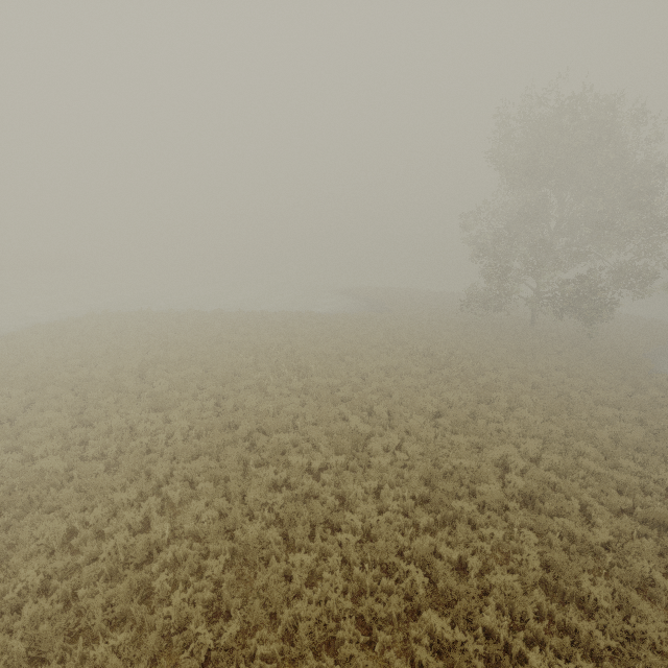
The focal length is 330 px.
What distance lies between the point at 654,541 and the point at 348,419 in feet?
30.5

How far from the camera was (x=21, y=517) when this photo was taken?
7977mm

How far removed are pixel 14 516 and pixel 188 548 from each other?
14.7ft

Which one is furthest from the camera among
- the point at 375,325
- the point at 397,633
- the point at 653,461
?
the point at 375,325

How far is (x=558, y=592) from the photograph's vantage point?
23.0 ft

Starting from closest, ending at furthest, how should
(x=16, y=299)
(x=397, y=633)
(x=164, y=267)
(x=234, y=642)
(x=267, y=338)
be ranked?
(x=234, y=642) → (x=397, y=633) → (x=267, y=338) → (x=16, y=299) → (x=164, y=267)

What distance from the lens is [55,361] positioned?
1589cm

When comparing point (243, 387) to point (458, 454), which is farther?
point (243, 387)

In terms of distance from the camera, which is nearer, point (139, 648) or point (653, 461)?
point (139, 648)

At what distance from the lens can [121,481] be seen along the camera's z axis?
8.99 metres

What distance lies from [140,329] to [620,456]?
85.1ft

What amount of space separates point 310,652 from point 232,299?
1339 inches

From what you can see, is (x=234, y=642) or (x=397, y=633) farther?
(x=397, y=633)

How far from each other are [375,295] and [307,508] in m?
34.6

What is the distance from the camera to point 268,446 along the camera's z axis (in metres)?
10.5

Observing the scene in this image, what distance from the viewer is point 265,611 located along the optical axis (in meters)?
6.44

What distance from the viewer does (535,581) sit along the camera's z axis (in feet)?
23.6

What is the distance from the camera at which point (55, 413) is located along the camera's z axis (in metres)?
11.4

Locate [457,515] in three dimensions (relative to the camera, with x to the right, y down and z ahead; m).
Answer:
(3.25, 4.75, 8.77)

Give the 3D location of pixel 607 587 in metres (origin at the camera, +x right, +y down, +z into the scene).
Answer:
(5.63, 5.20, 6.86)

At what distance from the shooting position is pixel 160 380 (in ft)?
47.1
